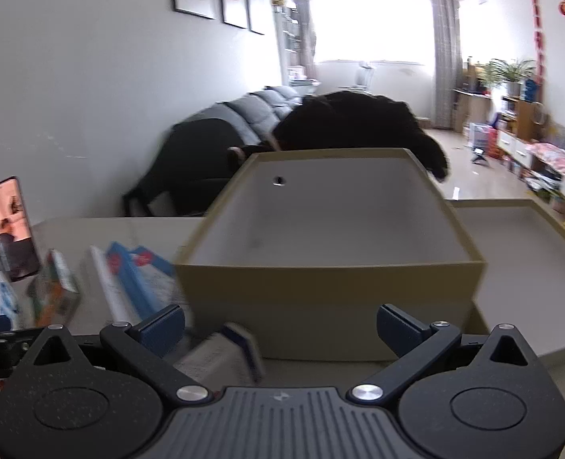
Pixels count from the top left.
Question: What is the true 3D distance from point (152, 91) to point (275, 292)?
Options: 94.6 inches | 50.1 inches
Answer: 50.1 inches

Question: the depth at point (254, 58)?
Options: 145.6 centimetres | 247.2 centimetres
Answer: 247.2 centimetres

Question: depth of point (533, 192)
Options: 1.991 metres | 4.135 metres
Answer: 1.991 metres

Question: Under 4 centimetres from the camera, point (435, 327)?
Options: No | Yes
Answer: No

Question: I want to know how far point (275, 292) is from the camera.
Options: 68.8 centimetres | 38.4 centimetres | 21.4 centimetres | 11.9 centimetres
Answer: 21.4 centimetres

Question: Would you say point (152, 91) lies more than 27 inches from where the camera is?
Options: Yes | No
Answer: Yes

